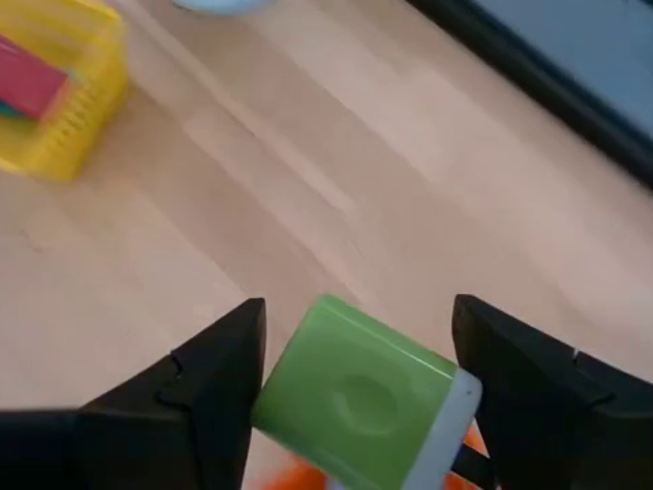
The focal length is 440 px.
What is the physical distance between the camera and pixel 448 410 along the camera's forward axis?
0.078 meters

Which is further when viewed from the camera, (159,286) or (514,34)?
(514,34)

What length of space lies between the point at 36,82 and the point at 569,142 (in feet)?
1.167

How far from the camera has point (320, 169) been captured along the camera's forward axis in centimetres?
30.0

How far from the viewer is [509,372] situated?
79mm

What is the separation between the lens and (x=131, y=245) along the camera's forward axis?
0.930 ft

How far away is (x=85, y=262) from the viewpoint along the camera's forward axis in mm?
280

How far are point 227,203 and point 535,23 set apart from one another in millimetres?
266

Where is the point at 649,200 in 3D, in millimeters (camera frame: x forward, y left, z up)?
(301, -221, 30)

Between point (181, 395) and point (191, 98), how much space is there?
28.9 centimetres

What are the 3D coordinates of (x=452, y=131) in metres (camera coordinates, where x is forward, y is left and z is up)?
(0.310, -0.088, 0.080)

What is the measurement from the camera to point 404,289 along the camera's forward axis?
0.281 meters

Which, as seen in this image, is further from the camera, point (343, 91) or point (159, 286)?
point (343, 91)

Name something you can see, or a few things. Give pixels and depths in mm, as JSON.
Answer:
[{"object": "green block", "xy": [355, 392], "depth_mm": 81}]

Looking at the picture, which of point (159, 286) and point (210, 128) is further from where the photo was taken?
point (210, 128)

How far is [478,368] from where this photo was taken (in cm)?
9.1

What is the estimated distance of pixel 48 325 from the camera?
0.884ft

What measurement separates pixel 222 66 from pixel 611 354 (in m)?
0.324
